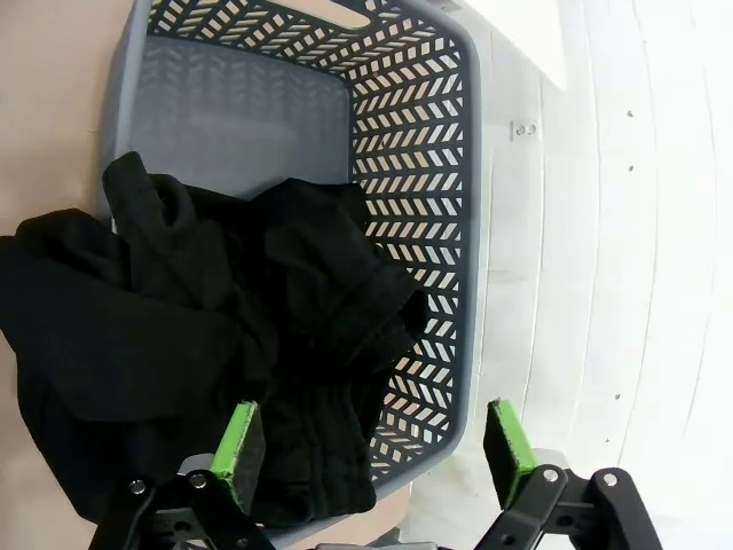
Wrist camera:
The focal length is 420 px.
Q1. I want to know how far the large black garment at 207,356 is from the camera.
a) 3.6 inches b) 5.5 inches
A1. b)

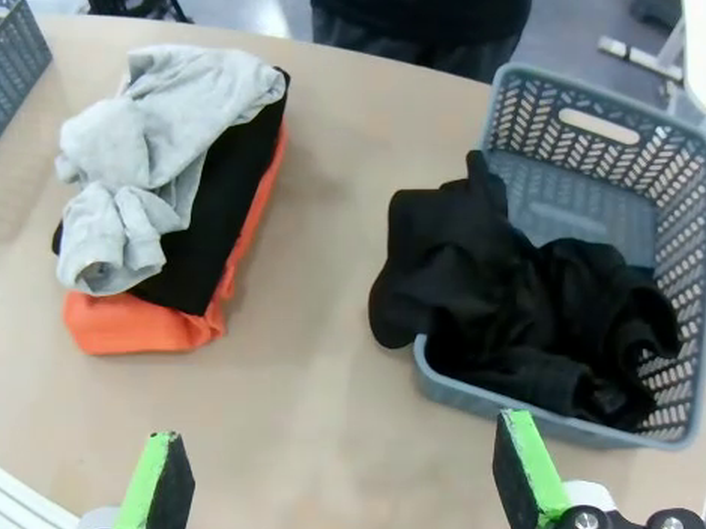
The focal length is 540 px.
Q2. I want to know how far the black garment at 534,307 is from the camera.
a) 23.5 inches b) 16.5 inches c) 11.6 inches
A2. b)

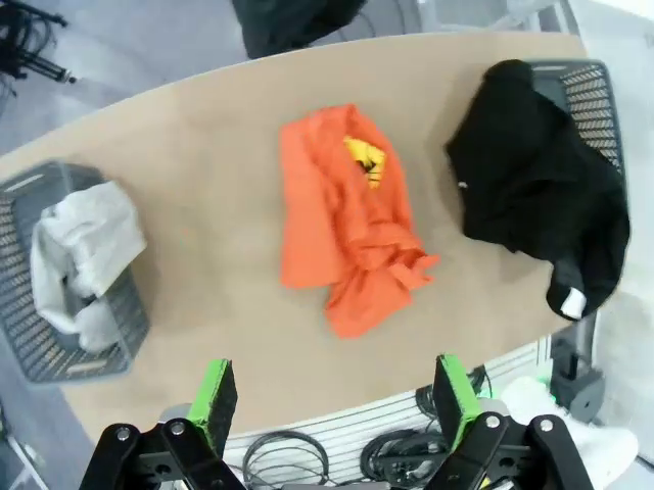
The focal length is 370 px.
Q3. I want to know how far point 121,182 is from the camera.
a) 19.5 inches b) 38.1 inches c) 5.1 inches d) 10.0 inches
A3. a)

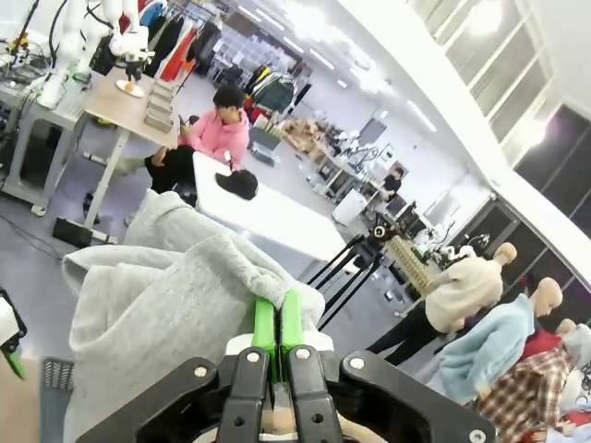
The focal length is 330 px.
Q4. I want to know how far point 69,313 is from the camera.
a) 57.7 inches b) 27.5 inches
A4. a)

